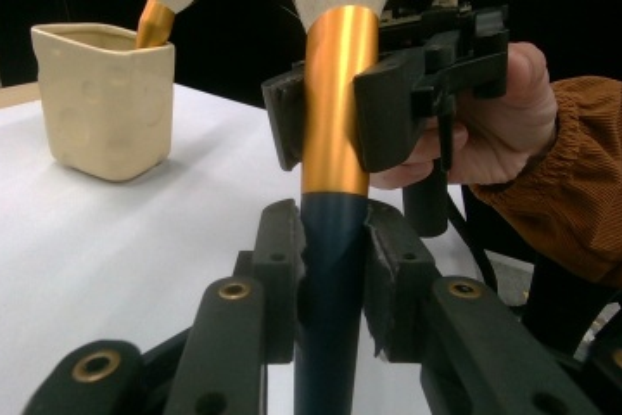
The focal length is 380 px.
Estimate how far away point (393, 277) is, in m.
0.067
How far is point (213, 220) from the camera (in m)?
0.301
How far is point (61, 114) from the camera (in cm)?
28.7
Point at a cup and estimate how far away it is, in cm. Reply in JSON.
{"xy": [104, 80], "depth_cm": 26.6}
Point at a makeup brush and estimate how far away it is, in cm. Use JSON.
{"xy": [339, 21], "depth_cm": 8.8}
